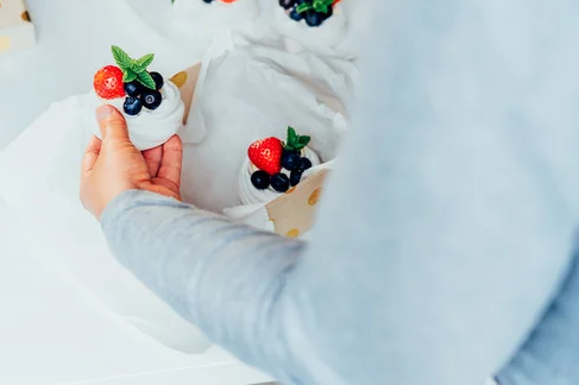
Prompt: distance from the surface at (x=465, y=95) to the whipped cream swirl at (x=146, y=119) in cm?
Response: 40.1 cm

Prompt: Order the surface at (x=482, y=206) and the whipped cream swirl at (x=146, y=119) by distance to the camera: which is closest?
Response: The surface at (x=482, y=206)

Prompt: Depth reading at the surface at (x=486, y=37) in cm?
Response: 55.2 cm

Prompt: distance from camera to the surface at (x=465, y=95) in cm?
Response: 55.8 cm

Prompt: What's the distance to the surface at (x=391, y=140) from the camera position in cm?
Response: 57.2 cm

